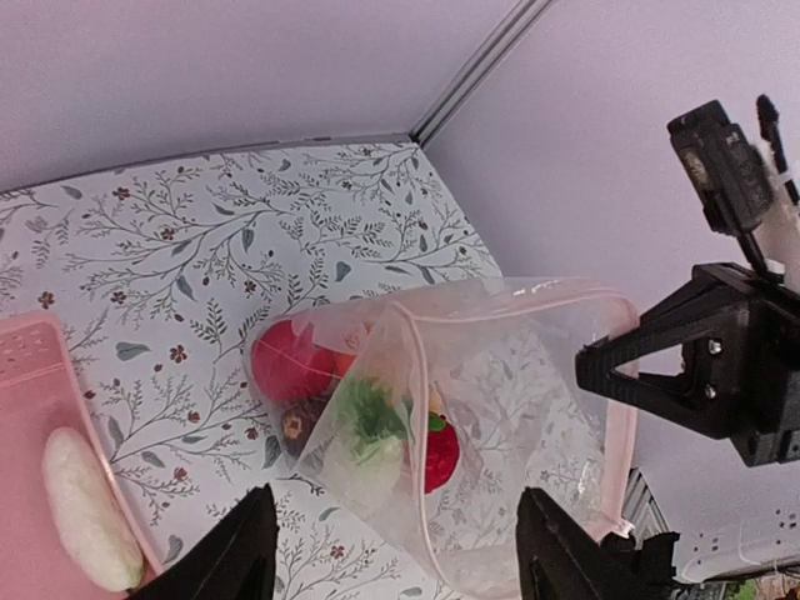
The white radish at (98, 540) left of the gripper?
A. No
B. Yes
B. Yes
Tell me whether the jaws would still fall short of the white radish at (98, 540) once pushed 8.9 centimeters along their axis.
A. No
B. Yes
A. No
